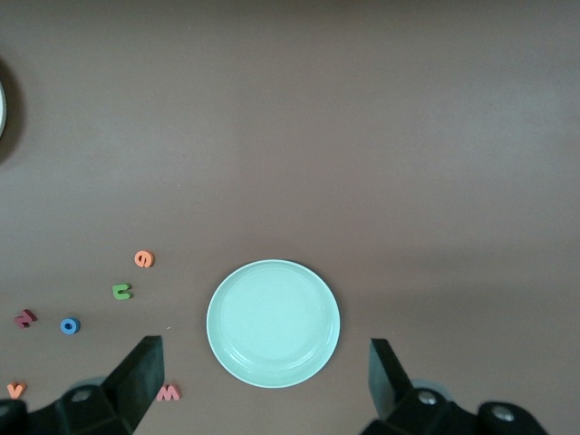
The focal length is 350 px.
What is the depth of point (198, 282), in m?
0.539
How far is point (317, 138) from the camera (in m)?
0.518
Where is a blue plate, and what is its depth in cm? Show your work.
Pixel: (273, 313)
Edges: (207, 323), (339, 323)
Apparent span = 339 − 207 = 132 px
Physical span ≈ 19.7 cm
Distance = focal length × physical span ÷ apparent span = 350 × 19.7 ÷ 132 = 52.2 cm
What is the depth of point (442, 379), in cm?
55.0
